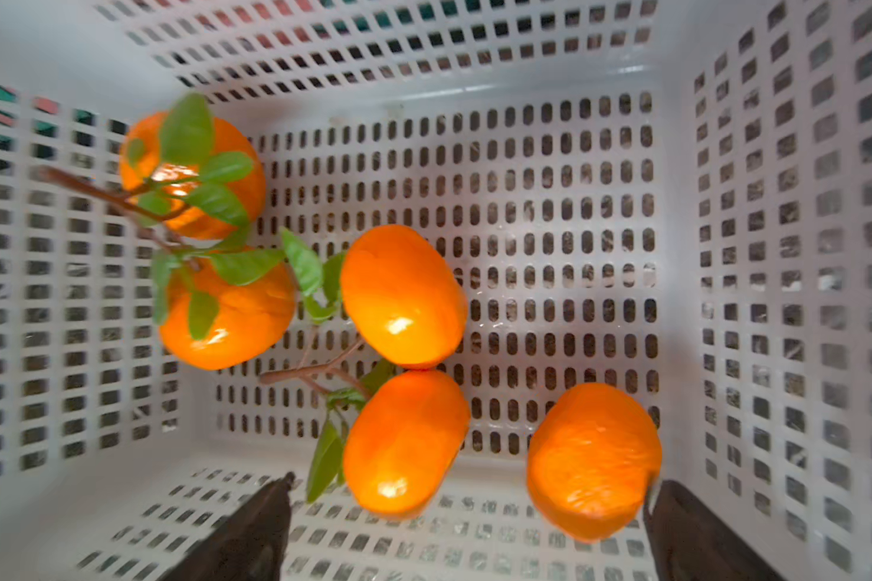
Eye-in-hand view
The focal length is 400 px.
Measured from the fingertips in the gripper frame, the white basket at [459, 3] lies 0.01 m left, 0.11 m up and 0.14 m forward.
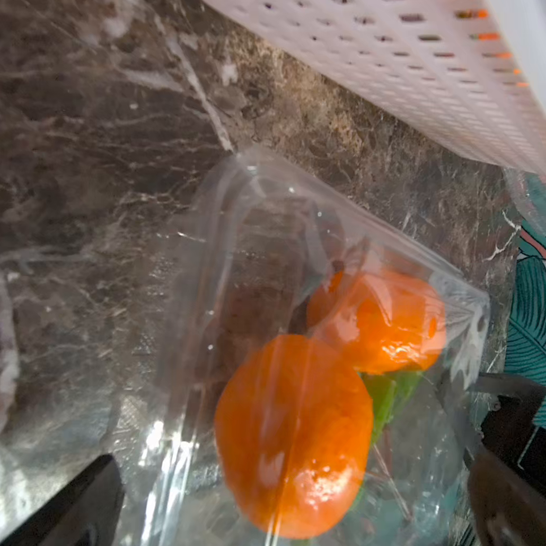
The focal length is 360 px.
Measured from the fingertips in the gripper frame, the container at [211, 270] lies 0.03 m left, 0.02 m up and 0.07 m forward.
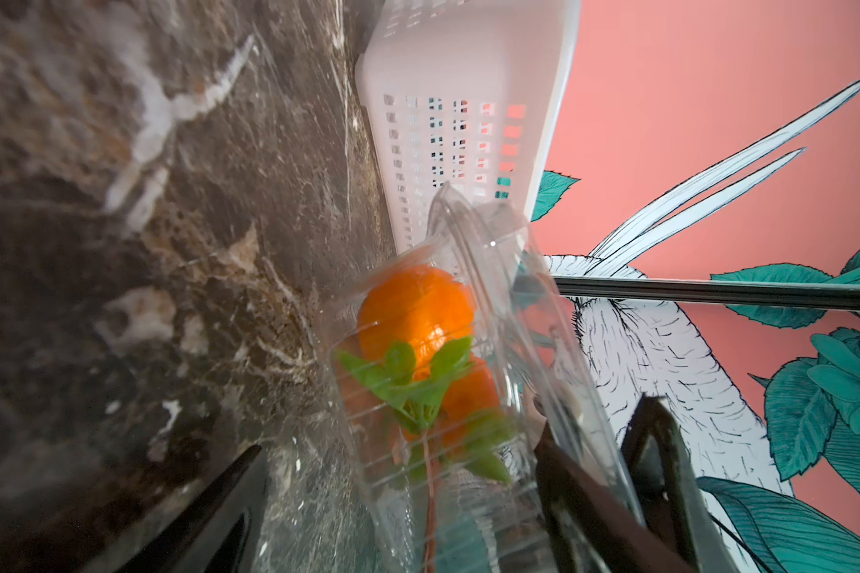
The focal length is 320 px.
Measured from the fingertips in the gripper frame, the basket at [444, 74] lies 0.03 m right, 0.10 m up and 0.14 m forward.
